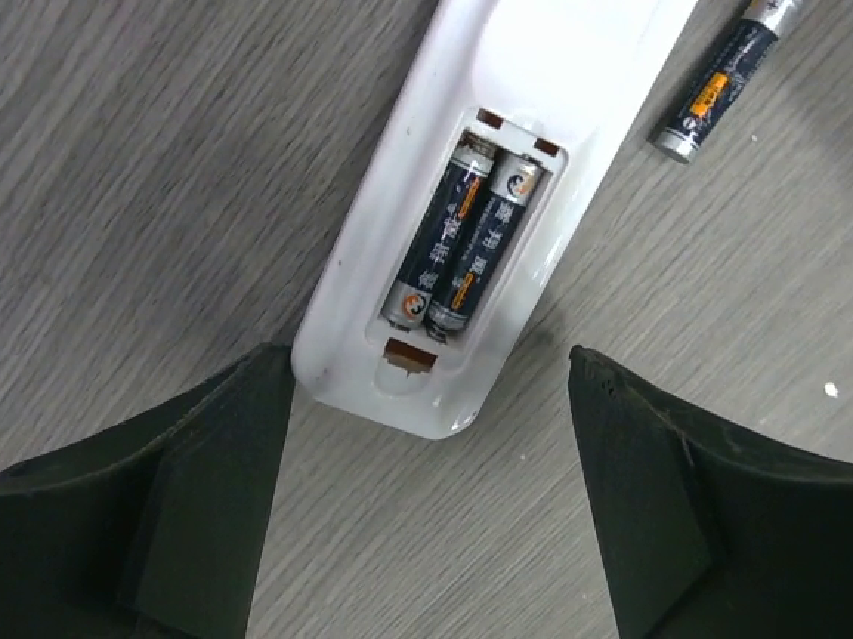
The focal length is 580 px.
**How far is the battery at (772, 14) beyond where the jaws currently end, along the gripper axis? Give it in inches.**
~1.9 inches

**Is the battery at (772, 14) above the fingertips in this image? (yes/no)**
Yes

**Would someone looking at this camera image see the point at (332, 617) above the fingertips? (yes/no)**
No

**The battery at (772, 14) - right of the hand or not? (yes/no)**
Yes

